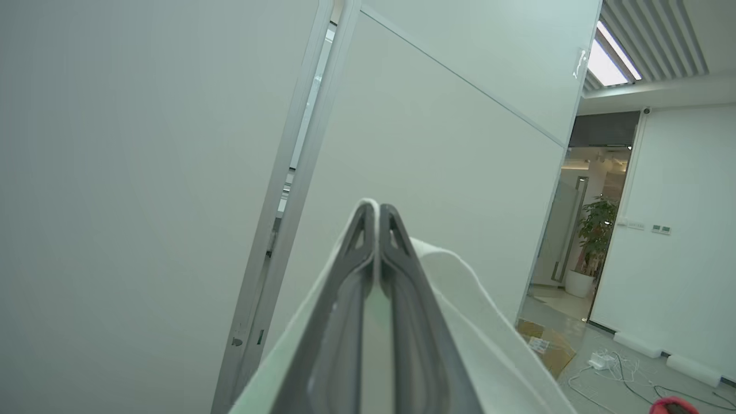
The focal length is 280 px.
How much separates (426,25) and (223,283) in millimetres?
746

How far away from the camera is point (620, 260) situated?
297.3 centimetres

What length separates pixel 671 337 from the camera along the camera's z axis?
8.286ft

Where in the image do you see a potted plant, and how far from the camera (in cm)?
(593, 242), 382.5 cm

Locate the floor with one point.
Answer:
(558, 315)

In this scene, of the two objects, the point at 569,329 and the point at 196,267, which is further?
the point at 569,329

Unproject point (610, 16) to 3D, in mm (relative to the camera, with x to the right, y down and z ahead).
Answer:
(1851, -1389, 2018)

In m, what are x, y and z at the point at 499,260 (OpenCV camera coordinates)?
(0.466, 0.222, 0.979)

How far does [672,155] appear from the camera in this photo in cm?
267.7

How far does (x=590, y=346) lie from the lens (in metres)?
2.465

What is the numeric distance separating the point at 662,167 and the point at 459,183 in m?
3.383

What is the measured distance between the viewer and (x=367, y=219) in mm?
92

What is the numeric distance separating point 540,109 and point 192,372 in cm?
122.7

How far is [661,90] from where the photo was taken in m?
2.459

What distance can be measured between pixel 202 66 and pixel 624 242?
4.032 metres

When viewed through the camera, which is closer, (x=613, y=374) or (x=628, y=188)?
(x=613, y=374)

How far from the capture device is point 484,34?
0.770m

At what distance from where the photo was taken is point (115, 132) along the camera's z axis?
0.436m

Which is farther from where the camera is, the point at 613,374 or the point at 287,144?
the point at 613,374
